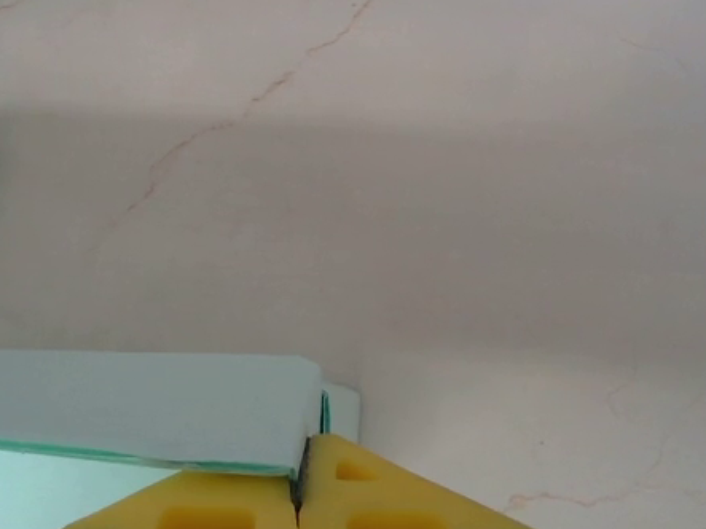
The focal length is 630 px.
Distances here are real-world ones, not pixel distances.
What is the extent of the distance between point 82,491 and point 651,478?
17.1 centimetres

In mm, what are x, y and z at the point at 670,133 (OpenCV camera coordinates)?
(108, -45, 222)

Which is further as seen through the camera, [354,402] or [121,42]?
[121,42]

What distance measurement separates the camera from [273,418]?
93mm

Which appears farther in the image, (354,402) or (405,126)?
(405,126)

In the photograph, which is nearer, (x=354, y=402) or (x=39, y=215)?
(x=354, y=402)

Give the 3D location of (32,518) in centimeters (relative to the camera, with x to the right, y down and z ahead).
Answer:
(-5.3, 4.2, 9.9)

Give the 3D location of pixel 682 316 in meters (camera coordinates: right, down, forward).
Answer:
(0.104, 0.016, 0.209)

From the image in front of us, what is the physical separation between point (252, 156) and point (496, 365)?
0.367ft

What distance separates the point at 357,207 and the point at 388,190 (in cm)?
1.2

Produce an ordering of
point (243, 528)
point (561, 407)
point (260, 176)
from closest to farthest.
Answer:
point (243, 528) → point (561, 407) → point (260, 176)

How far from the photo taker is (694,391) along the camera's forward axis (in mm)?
204

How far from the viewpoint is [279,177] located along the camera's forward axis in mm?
226

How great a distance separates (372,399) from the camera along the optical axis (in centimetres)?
20.8

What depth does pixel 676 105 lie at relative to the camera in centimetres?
22.4

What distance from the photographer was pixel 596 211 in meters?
0.218

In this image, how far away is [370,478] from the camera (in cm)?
8.0

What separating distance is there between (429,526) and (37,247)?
0.202 m

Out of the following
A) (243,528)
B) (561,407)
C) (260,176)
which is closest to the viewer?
(243,528)

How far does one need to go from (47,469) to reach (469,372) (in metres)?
0.142

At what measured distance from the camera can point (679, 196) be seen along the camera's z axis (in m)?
0.217

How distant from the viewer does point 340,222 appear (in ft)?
0.726

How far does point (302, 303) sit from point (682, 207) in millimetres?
130
